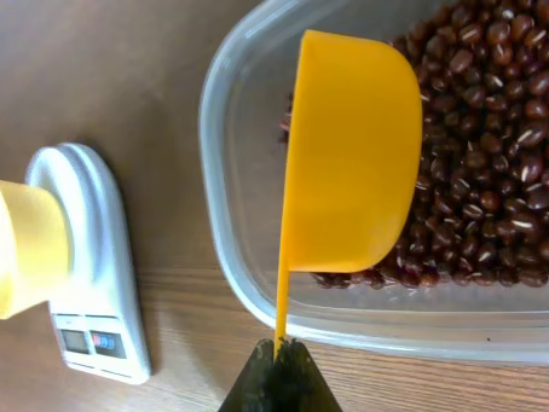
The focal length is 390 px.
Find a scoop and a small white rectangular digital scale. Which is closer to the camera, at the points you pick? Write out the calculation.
Scoop: at (354, 128), depth ≈ 9.7 cm
Small white rectangular digital scale: at (93, 309), depth ≈ 35.1 cm
Comparison: 9.7 < 35.1
Answer: scoop
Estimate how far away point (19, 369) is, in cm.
57.7
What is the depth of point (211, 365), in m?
0.28
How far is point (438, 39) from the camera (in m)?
0.13
